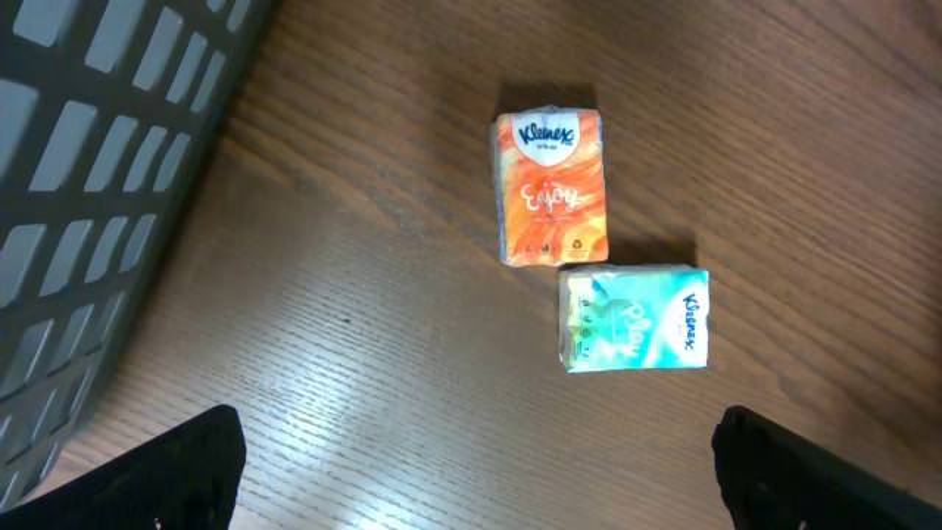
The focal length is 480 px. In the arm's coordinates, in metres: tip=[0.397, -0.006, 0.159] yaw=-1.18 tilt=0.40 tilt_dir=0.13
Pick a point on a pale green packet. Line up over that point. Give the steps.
Pale green packet: pixel (633, 308)
Where the gripper would land: (439, 307)
Offset right in the image ≈ 0.095 m
Offset up in the image ≈ 0.004 m
Image right, in the arm's axes = (cos(yaw), sin(yaw)) = (cos(-1.18), sin(-1.18)) = (0.381, -0.925)
Image up, in the arm's axes = (-sin(yaw), cos(yaw)) = (0.925, 0.381)
Move = offset right × image right + offset up × image up = 0.095 × (0.381, -0.925) + 0.004 × (0.925, 0.381) = (0.040, -0.086) m
New position = tip + move = (0.397, -0.006) + (0.040, -0.086) = (0.437, -0.092) m
Length of the move = √(0.040² + (-0.086)²) = 0.095 m
Lined up to begin with (within 0.02 m)? 0.095 ≥ 0.02, so no
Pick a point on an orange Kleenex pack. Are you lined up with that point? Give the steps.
Orange Kleenex pack: pixel (548, 139)
Where the gripper would land: (439, 307)
Offset right in the image ≈ 0.052 m
Offset up in the image ≈ 0.086 m
Image right, in the arm's axes = (cos(yaw), sin(yaw)) = (cos(-1.18), sin(-1.18)) = (0.381, -0.925)
Image up, in the arm's axes = (-sin(yaw), cos(yaw)) = (0.925, 0.381)
Move = offset right × image right + offset up × image up = 0.052 × (0.381, -0.925) + 0.086 × (0.925, 0.381) = (0.099, -0.015) m
New position = tip + move = (0.397, -0.006) + (0.099, -0.015) = (0.496, -0.021) m
Length of the move = √(0.099² + (-0.015)²) = 0.100 m
Lined up (within 0.02 m)? 0.100 ≥ 0.02, so no
